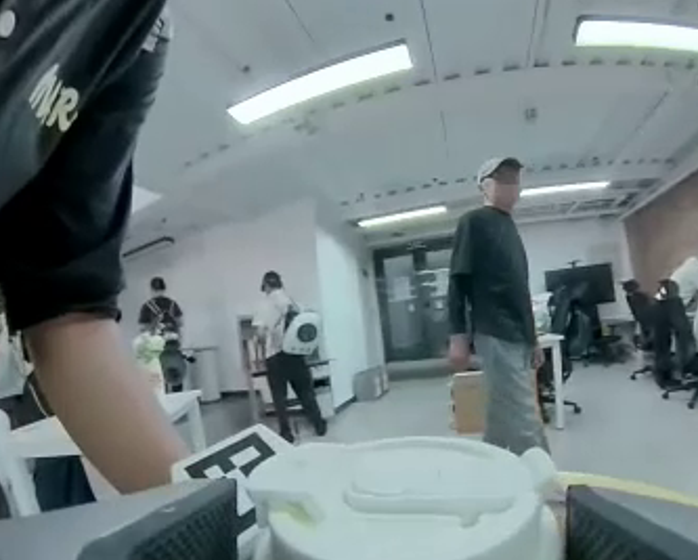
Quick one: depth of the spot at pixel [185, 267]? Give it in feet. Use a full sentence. In camera coordinates, the spot at pixel [185, 267] has a depth of 16 feet.
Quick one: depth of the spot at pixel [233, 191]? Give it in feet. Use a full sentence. In camera coordinates, the spot at pixel [233, 191] has a depth of 13 feet.
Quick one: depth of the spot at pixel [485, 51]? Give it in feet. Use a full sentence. In camera coordinates, the spot at pixel [485, 51] has a depth of 7 feet.
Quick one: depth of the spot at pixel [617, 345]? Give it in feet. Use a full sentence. In camera coordinates, the spot at pixel [617, 345] has a depth of 13 feet.
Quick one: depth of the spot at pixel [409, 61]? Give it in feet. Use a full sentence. In camera coordinates, the spot at pixel [409, 61] has a depth of 6 feet.
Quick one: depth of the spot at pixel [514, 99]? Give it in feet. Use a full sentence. In camera coordinates, the spot at pixel [514, 99] has a depth of 8 feet.
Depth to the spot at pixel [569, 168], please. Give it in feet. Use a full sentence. From where the picture was taken, the spot at pixel [569, 168] is about 12 feet away.
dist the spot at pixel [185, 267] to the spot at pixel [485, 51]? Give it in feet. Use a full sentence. Measured in 3D, the distance from the spot at pixel [185, 267] to the spot at pixel [485, 51] is 16 feet.
